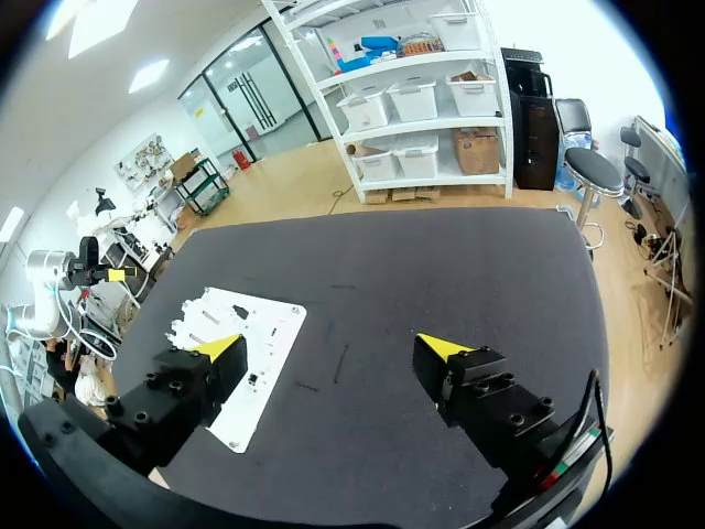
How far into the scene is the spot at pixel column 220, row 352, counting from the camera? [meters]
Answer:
0.08
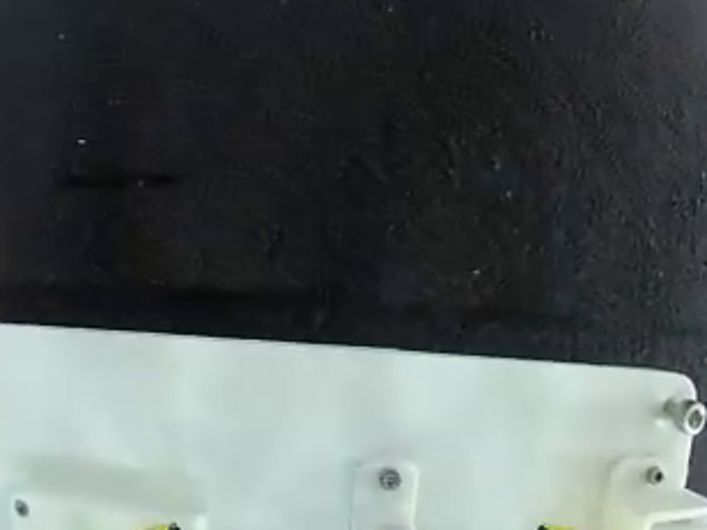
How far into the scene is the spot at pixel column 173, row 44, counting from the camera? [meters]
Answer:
0.13
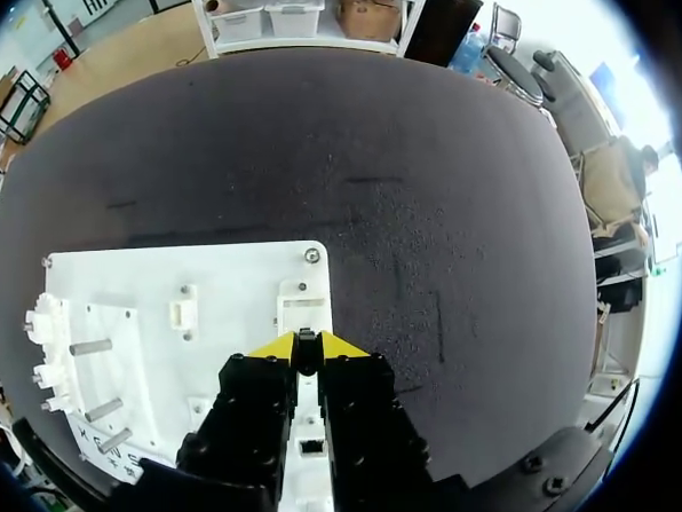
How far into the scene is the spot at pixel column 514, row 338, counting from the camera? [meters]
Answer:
0.18
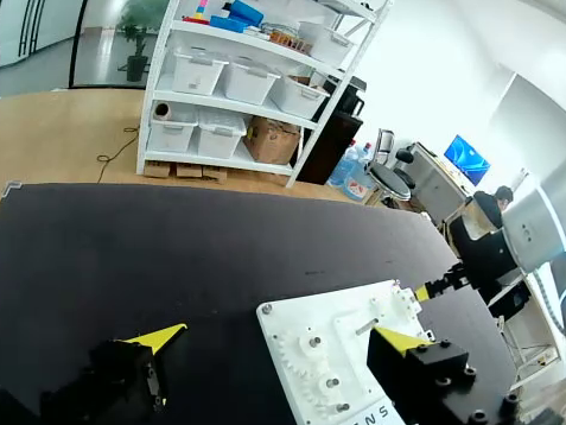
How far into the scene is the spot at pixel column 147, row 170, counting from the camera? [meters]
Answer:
1.32
